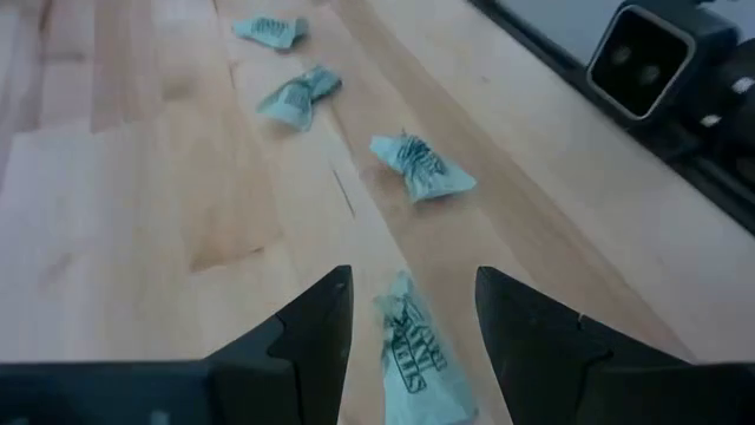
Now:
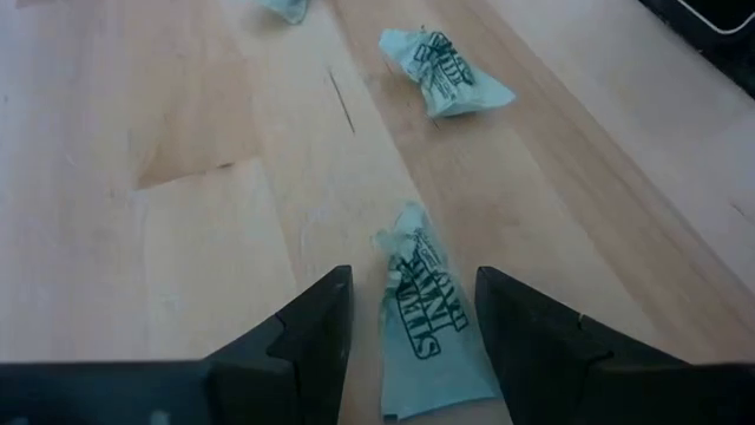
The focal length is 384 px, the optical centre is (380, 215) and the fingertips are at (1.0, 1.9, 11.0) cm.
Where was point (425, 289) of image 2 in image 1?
[413, 339]
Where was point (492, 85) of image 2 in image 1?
[459, 173]
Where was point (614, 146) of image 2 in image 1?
[560, 215]
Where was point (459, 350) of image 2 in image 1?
[440, 384]
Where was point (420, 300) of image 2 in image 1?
[409, 348]
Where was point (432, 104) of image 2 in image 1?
[413, 191]
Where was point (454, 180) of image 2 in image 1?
[433, 250]
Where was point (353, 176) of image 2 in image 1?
[355, 253]
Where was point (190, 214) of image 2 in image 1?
[232, 291]
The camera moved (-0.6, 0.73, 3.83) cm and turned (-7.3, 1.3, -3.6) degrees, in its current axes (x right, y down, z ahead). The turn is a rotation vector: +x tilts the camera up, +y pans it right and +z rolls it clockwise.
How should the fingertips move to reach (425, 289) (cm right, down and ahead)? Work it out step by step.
Match in image 1: (413, 339)
Lens distortion: small
With the camera's turn undone = (413, 339) rotated by (7.3, -1.3, 3.6) degrees = (397, 288)
Parallax in x = 397 - 425 = -28 px
Pixels from centre = 397 - 380 = 17 px
Depth = (focal length * move right - pixels from centre * move ahead) / parallax = (384 * (-0.6) - 17 * 3.83) / (-28) = (-230.4 - 65.11) / (-28) = -295.51 / (-28) = 10.6 cm
Right of the camera = (x - centre x) * depth / focal length = (425 - 380) * 10.6 / 384 = 1.2 cm
Down from the camera = (y - centre y) * depth / focal length = (289 - 215) * 10.6 / 384 = 2.0 cm
From the fingertips = (right, down, depth) - fingertips = (1.2, 2.0, 10.6) - (1.0, 1.9, 11.0) = (0.2, 0.1, -0.4) cm
Between the fingers? yes
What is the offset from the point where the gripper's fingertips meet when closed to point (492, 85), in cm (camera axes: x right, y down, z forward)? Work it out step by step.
Match in image 1: (459, 173)
Lens distortion: small
With the camera's turn undone = (459, 173) rotated by (7.3, -1.3, 3.6) degrees = (456, 128)
Parallax in y = 128 - 85 = 43 px
Pixels from centre = 128 - 215 = -87 px
Depth = (focal length * move down - pixels from centre * move ahead) / parallax = (384 * 0.73 - (-87) * 3.83) / 43 = (280.32 - (-333.21)) / 43 = 613.53 / 43 = 14.3 cm
Right of the camera = (x - centre x) * depth / focal length = (492 - 380) * 14.3 / 384 = 4.2 cm
Down from the camera = (y - centre y) * depth / focal length = (85 - 215) * 14.3 / 384 = -4.8 cm
From the fingertips = (right, down, depth) - fingertips = (4.2, -4.8, 14.3) - (1.0, 1.9, 11.0) = (3.2, -6.7, 3.3) cm
Between the fingers? no
